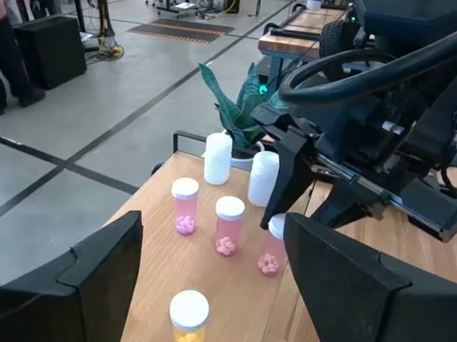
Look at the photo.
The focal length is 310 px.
Question: With y measured upward from the image's bottom edge, which of the pink medicine bottle at (272, 256) or the white-capped bottle at (218, 153) comes first when sorting by y descending?
1) the pink medicine bottle
2) the white-capped bottle
Answer: 2)

Question: If detections are sorted by top-left-origin y in descending order, which comes first, the pink medicine bottle at (272, 256) or the white-capped bottle at (218, 153)?
1) the white-capped bottle
2) the pink medicine bottle
Answer: 2)

Question: If the pink medicine bottle at (272, 256) and the white cap at (188, 303) traded places, would the white cap at (188, 303) then be on the left or right of the pink medicine bottle at (272, 256) in the photo?
1) left
2) right
Answer: 2)

Question: If the picture were rotated 270 degrees clockwise, would the pink medicine bottle at (272, 256) appear above or below the white cap at (188, 303)?
1) above
2) below
Answer: 1)

